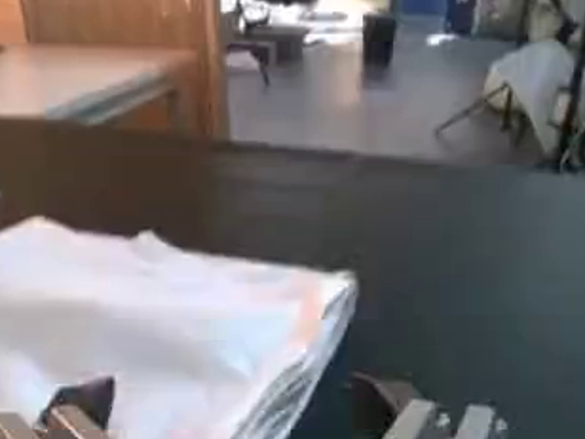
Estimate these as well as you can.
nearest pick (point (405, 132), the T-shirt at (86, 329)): the T-shirt at (86, 329)
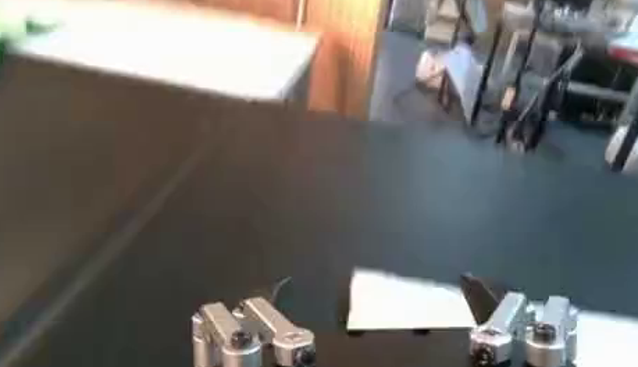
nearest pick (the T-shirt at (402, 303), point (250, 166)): the T-shirt at (402, 303)
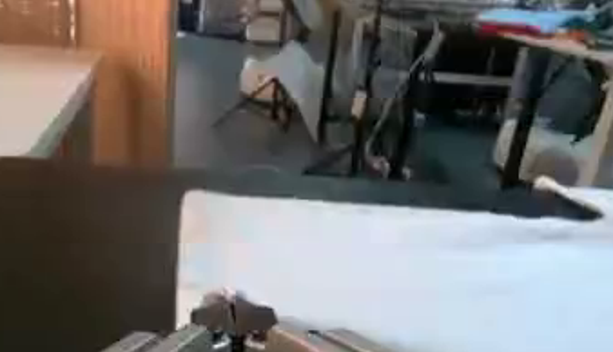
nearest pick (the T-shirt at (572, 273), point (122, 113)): the T-shirt at (572, 273)
